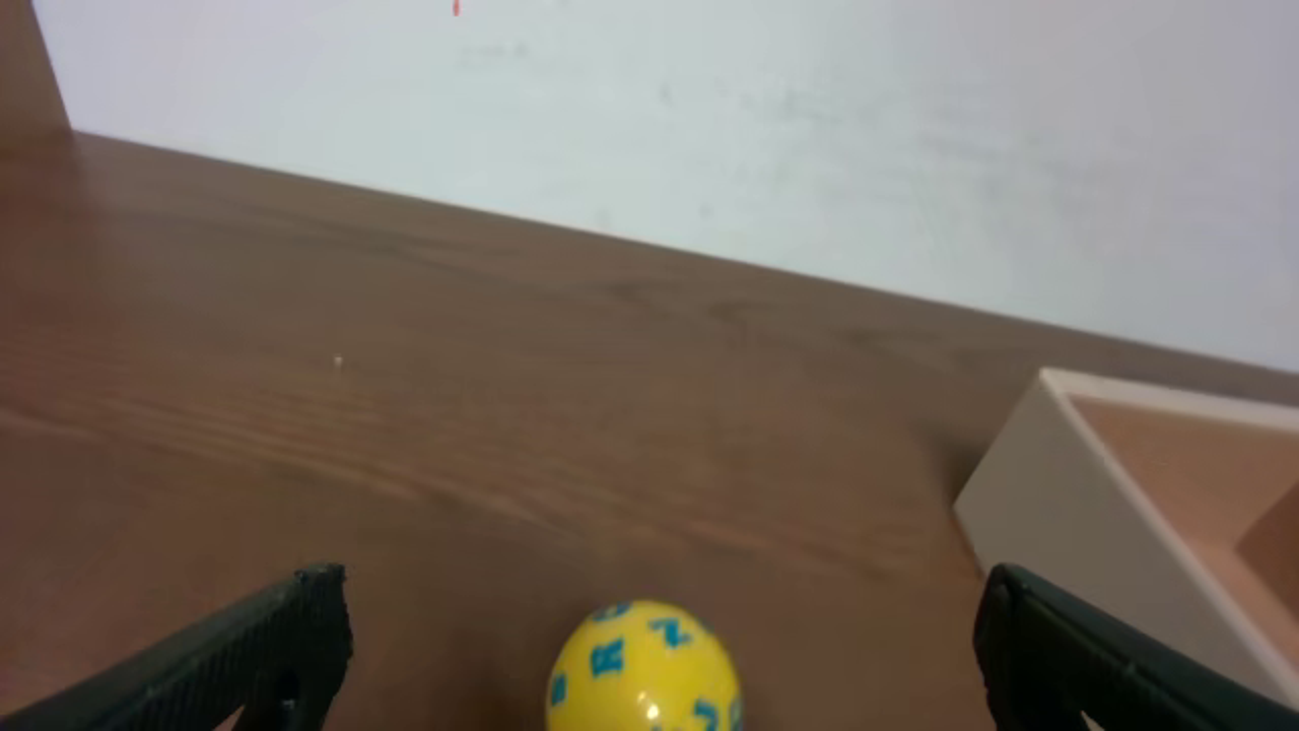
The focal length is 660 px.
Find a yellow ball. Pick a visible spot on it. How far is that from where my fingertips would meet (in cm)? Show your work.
Where the fingertips would meet: at (650, 600), depth ≈ 9.5 cm
Yellow ball: at (642, 677), depth ≈ 20.7 cm
Ahead = object depth - fingertip depth = 20.7 - 9.5 = 11.2 cm
Right of the fingertips ≈ -0.4 cm
Down from the fingertips ≈ 6.4 cm
Distance = sqrt(ahead^2 + right^2 + down^2) = sqrt(11.2^2 + (-0.4)^2 + 6.4^2) = 12.9 cm
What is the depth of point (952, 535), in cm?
37.4
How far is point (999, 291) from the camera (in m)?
0.612
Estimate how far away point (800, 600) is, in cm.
31.6
